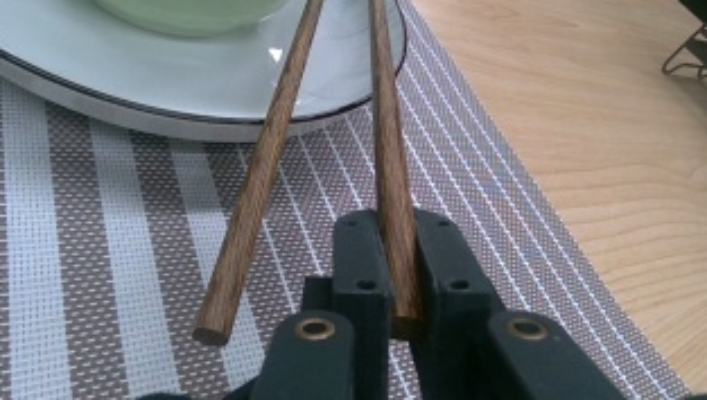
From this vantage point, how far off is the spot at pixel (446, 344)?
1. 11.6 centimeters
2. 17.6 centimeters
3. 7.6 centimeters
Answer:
3. 7.6 centimeters
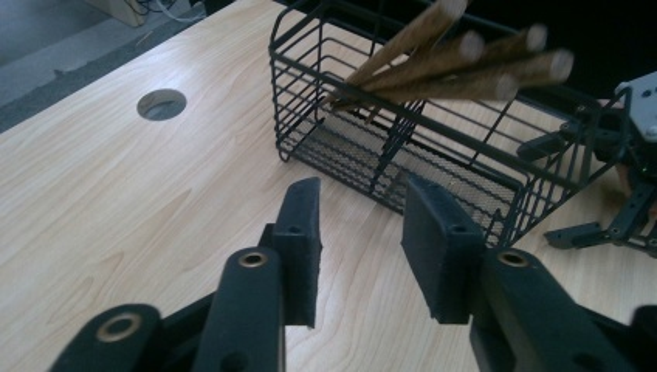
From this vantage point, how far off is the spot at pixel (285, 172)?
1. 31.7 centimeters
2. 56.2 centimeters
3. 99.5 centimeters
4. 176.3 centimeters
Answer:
1. 31.7 centimeters
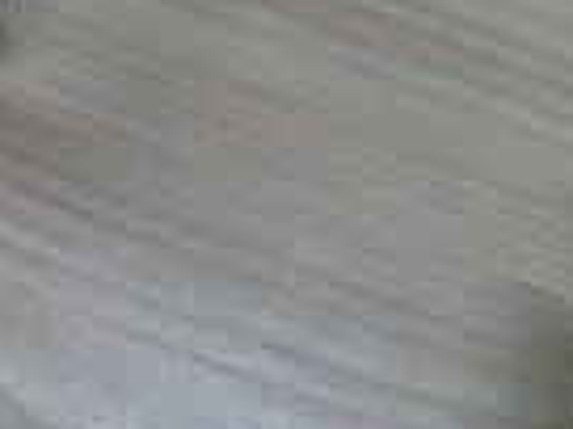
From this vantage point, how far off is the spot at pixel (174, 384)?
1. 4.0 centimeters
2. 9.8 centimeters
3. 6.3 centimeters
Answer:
2. 9.8 centimeters
